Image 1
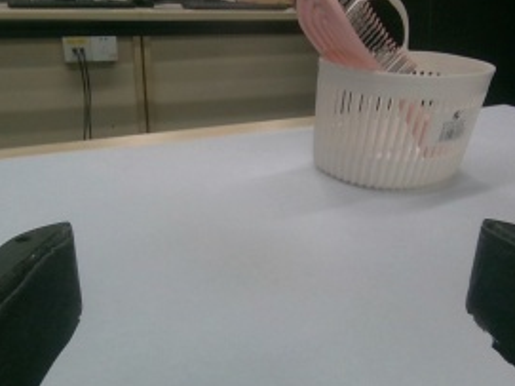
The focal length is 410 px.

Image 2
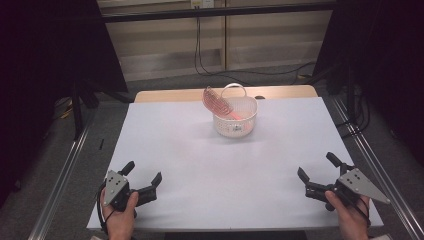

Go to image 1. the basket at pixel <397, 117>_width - 0.132 metres
